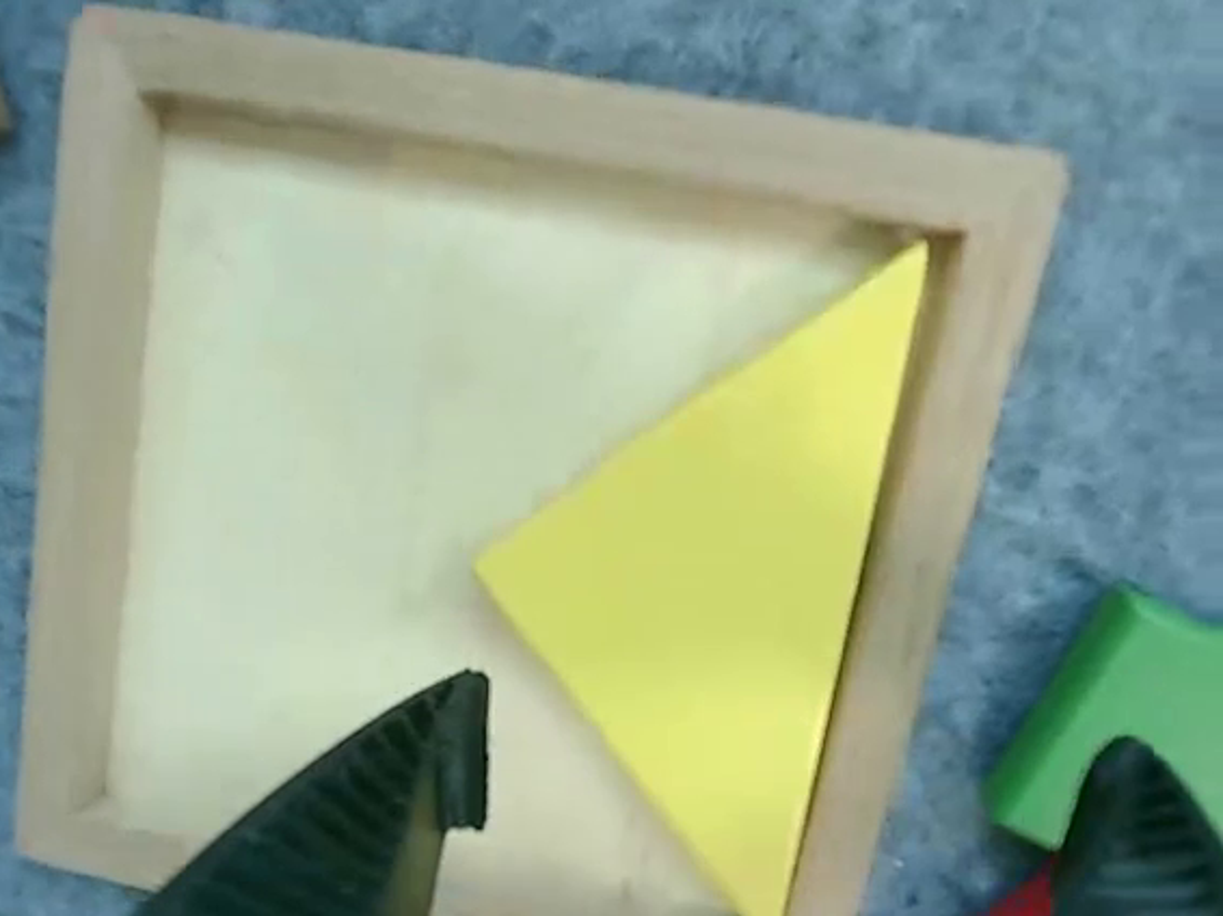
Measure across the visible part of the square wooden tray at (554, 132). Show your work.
Actual size ≈ 12.3 cm
Opposite edges: (42, 453), (945, 594)
Apparent size = √((945 - 42)² + (594 - 453)²) = 914 px
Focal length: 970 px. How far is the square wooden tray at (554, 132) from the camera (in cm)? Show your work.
Distance = focal length · actual size / apparent size = 970 · 12.3 / 914 = 13.1 cm
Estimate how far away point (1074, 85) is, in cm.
12.0
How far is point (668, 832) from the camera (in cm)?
14.1
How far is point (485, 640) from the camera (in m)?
0.14
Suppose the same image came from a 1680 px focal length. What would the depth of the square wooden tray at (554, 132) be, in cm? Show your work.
Distance = focal length · actual size / apparent size = 1680 · 12.3 / 914 = 22.6 cm
